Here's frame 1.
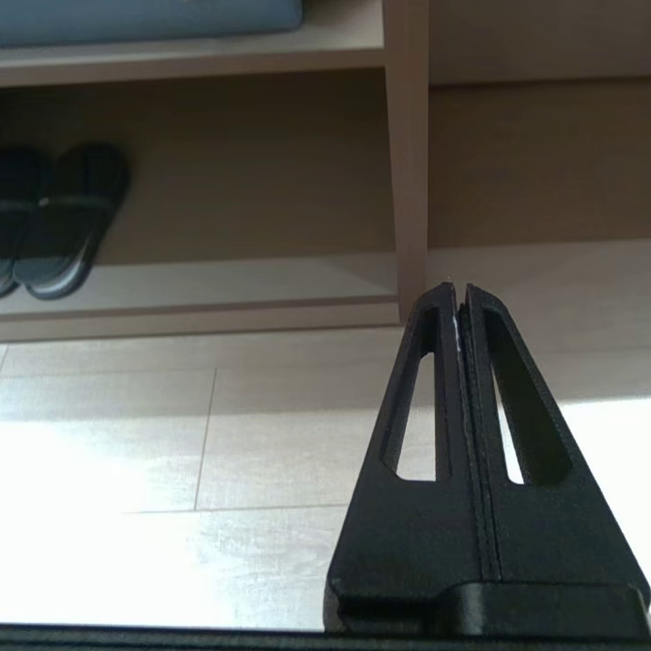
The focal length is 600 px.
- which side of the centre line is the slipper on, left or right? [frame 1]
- Left
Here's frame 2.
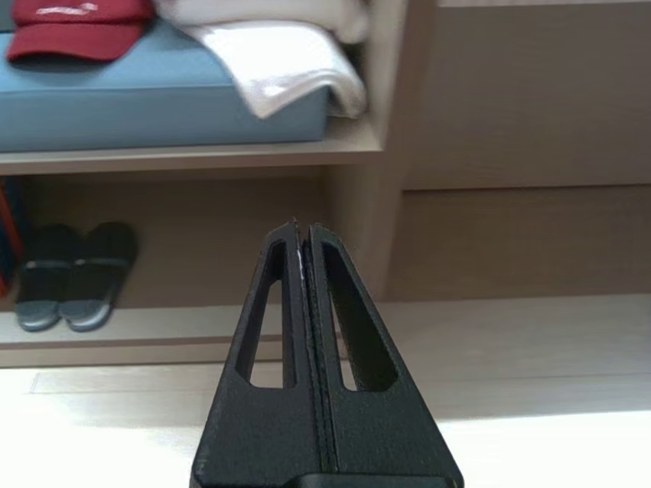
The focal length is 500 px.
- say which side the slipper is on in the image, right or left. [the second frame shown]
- Left
